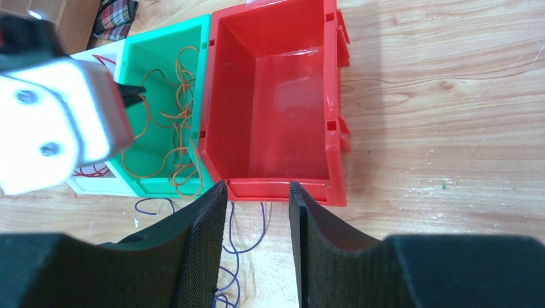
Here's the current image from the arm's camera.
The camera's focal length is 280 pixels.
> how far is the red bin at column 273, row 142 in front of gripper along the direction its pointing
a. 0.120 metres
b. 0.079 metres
a. 0.120 metres
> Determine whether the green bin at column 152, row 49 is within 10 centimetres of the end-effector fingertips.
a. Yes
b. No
b. No
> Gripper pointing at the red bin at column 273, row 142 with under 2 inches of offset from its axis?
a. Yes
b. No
b. No
